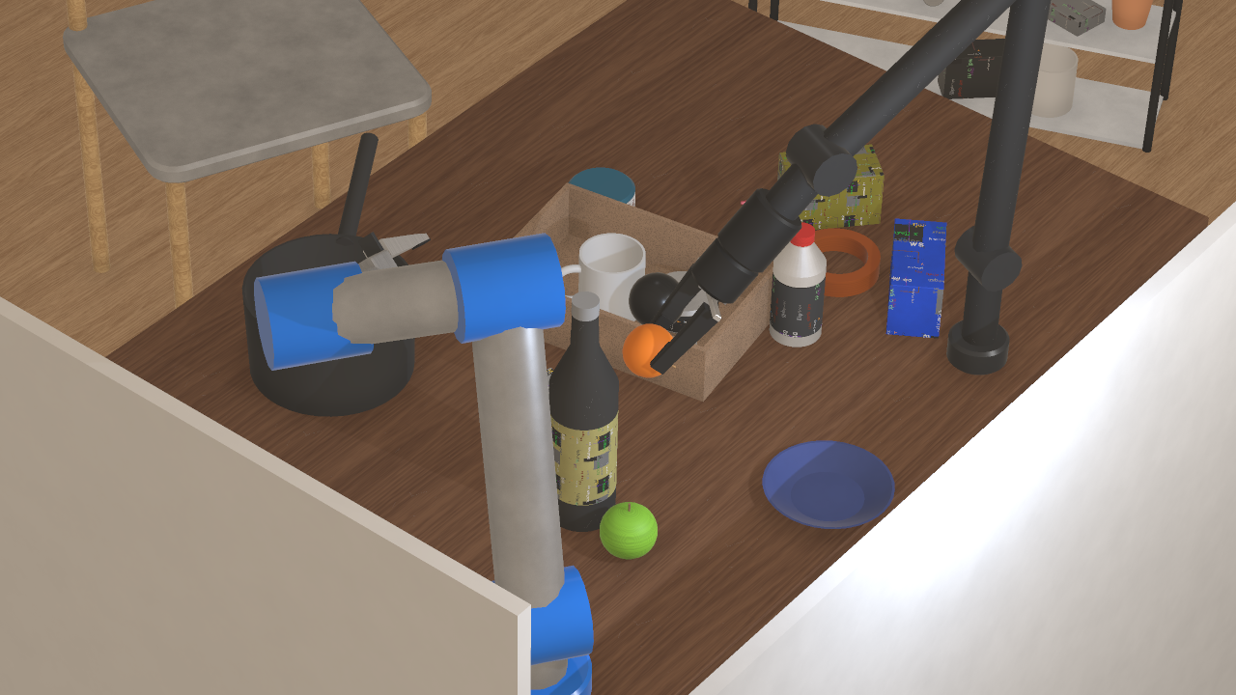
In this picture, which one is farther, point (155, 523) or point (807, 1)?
point (807, 1)

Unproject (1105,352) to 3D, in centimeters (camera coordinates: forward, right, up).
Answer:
(351.4, 50.7, -0.6)

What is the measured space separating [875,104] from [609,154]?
0.74m

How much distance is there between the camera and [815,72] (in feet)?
14.62

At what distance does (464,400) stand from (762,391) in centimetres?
34.8

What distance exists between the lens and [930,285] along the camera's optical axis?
13.097 ft

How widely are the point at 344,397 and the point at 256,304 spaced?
0.47 meters

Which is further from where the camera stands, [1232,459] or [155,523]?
[1232,459]

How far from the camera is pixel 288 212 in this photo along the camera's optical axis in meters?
5.46

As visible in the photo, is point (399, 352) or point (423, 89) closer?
point (399, 352)

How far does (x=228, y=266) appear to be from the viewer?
17.539ft

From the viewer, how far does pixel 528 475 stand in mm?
3408

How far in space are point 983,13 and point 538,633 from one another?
0.83m

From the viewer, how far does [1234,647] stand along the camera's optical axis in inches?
169.58

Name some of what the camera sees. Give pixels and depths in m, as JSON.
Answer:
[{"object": "mug", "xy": [609, 270], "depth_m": 4.078}, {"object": "ball", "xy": [651, 295], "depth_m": 3.948}]

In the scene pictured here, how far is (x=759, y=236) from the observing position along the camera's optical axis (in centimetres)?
365.1

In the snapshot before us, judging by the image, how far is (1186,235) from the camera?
4203 mm

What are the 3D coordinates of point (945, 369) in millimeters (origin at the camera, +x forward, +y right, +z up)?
(3992, 388, -26)
